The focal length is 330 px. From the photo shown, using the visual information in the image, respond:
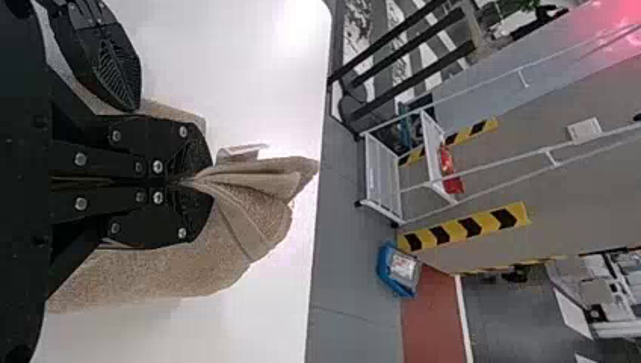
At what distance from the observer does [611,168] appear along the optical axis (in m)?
1.513

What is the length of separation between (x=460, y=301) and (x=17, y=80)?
2.994 metres

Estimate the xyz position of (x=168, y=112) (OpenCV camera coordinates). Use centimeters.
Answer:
(-17.5, -7.5, 36.5)

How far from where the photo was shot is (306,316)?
0.419m

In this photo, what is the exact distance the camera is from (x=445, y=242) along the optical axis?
2.023 meters

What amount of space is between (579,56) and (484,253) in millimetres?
1268

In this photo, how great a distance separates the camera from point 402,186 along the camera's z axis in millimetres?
2366

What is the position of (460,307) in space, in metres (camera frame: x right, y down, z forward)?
(1.079, 1.022, 2.612)

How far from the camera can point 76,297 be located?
0.805 ft

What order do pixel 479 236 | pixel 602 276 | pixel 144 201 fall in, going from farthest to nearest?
pixel 602 276
pixel 479 236
pixel 144 201

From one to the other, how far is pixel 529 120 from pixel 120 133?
220.3 centimetres

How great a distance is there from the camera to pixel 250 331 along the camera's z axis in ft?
1.181

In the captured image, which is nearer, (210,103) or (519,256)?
(210,103)

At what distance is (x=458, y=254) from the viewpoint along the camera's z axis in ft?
7.250

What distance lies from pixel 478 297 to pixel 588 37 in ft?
7.146

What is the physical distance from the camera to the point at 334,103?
2.237 metres

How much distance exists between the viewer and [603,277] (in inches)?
255.37

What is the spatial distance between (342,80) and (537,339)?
379.9cm

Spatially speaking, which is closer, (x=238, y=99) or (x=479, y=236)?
(x=238, y=99)

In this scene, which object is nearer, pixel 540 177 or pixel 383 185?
pixel 540 177

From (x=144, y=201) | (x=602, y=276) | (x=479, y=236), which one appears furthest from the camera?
(x=602, y=276)

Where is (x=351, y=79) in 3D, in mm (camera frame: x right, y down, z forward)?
(193, -745, 2428)

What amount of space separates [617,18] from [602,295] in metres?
6.830
